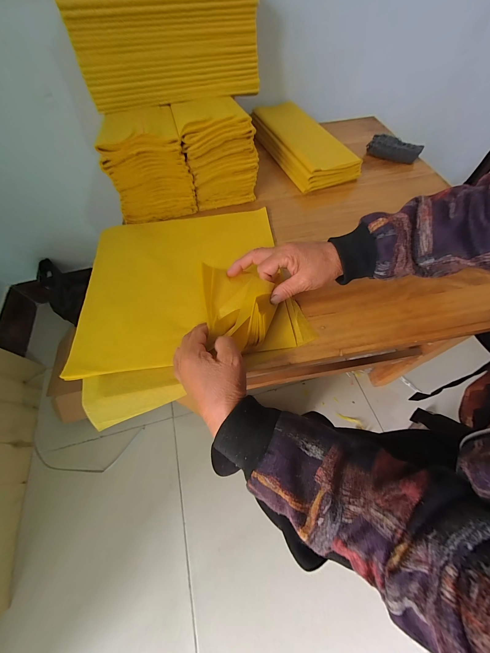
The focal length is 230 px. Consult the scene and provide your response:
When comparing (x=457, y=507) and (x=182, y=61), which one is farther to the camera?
(x=182, y=61)

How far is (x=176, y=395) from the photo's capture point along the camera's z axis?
30.3 cm

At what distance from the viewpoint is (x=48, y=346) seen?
92.6 centimetres

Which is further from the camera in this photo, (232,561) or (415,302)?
(232,561)

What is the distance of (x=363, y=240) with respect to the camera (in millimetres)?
302

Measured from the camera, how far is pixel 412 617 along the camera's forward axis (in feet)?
0.547

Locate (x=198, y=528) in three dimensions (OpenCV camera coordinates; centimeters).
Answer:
(-11.8, 50.8, 58.2)

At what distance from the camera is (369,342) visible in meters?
0.315

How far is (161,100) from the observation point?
0.443 m

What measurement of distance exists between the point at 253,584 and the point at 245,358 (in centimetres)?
60.0

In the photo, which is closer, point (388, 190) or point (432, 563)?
point (432, 563)

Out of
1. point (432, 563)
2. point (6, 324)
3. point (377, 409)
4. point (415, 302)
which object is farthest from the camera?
point (6, 324)

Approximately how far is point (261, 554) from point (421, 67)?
55.47 inches

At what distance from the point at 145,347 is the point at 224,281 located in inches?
5.60

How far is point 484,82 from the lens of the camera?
2.417 ft

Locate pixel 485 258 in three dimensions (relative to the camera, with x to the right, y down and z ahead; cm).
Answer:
(27.1, -7.6, 26.1)

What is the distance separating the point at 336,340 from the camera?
320 millimetres

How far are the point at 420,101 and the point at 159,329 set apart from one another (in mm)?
1132

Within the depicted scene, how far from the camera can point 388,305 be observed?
1.121ft

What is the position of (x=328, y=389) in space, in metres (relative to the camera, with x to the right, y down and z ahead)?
(0.269, 0.203, 0.749)

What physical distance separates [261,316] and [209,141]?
31.3 cm

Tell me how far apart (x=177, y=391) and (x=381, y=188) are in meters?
0.558

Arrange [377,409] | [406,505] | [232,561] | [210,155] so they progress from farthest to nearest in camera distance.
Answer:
[377,409]
[232,561]
[210,155]
[406,505]
